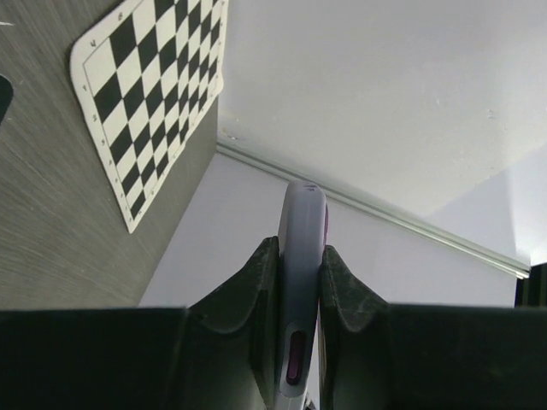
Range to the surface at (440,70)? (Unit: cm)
54.8 cm
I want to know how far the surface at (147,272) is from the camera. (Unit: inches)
30.2 in
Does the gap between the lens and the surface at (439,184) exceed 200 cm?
No
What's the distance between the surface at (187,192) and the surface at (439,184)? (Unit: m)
0.563 m
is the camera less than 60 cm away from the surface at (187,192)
No
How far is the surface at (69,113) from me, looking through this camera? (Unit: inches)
12.1 in
